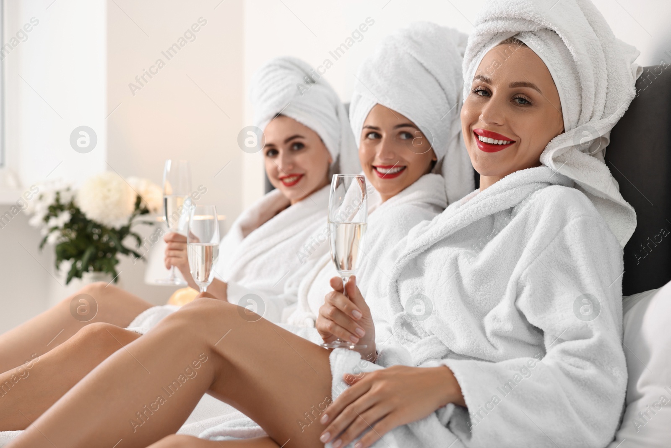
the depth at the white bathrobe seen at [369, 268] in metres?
Approximately 1.57 metres
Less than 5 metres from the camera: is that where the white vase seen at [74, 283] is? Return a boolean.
True
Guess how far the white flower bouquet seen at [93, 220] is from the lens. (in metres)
Approximately 2.45 metres
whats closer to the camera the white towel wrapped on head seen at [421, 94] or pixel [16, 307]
The white towel wrapped on head seen at [421, 94]
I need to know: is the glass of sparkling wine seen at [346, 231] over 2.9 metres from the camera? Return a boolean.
False
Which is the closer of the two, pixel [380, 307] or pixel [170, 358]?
Pixel [170, 358]
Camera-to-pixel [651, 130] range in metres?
Approximately 1.33 metres
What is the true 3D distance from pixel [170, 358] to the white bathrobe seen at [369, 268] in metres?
Approximately 0.48 metres
